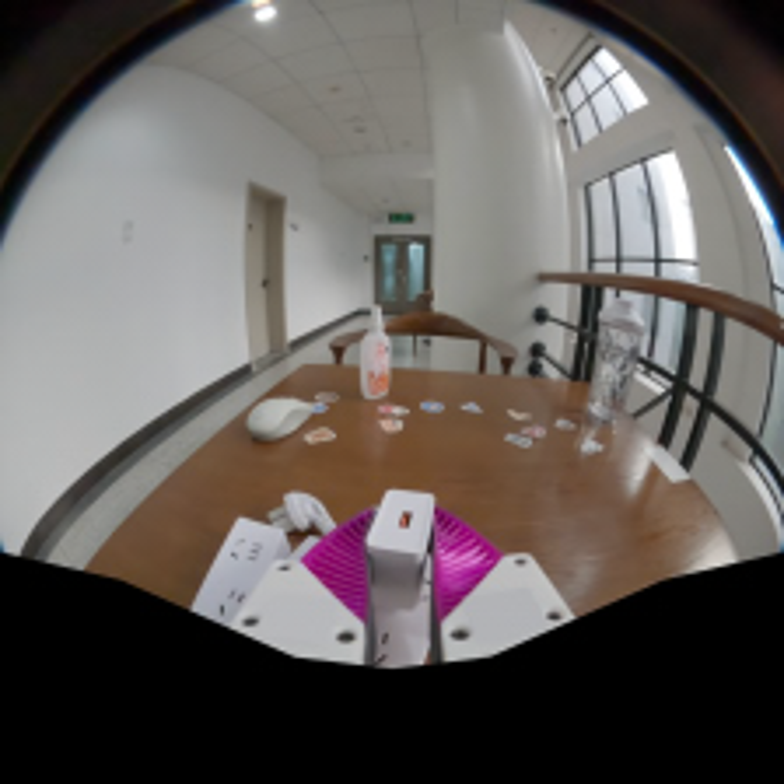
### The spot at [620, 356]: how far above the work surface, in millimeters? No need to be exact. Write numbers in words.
One hundred eighteen millimetres

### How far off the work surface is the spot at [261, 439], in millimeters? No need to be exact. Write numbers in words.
Zero millimetres

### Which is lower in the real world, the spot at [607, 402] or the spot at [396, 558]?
The spot at [607, 402]

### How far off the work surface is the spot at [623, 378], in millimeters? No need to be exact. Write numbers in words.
Eighty-five millimetres

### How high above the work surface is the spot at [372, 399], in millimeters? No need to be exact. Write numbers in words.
Zero millimetres

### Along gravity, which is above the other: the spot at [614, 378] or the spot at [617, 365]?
The spot at [617, 365]

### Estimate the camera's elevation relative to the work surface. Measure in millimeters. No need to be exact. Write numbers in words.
Two hundred millimetres

